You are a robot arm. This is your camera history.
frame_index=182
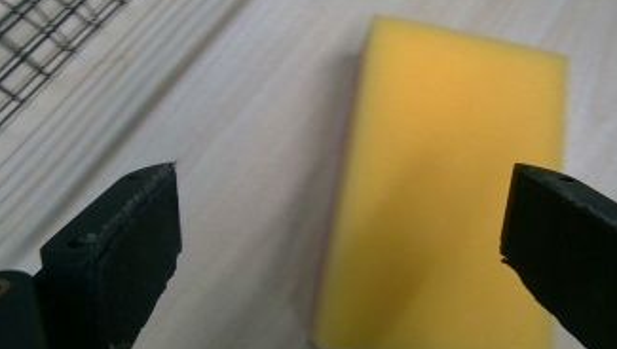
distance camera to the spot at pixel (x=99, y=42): 156 mm
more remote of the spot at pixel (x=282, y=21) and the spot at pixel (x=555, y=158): The spot at pixel (x=282, y=21)
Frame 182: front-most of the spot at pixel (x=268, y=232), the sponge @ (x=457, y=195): The sponge @ (x=457, y=195)
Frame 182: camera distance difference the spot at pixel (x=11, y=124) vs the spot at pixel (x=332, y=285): 24 mm
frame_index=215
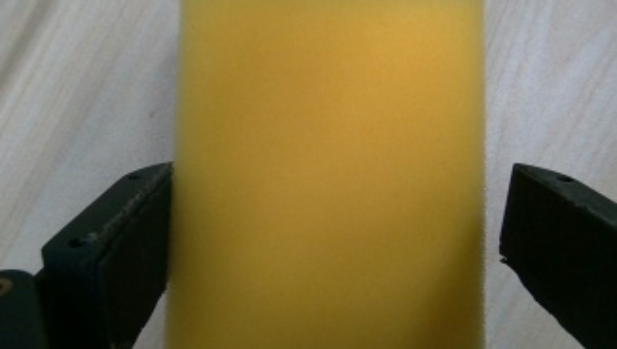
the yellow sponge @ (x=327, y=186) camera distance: 75 mm
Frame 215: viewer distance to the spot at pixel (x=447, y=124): 77 mm
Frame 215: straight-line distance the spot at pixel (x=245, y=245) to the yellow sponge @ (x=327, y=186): 18 mm
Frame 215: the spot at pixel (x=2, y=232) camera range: 119 mm
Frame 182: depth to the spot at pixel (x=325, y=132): 159 mm
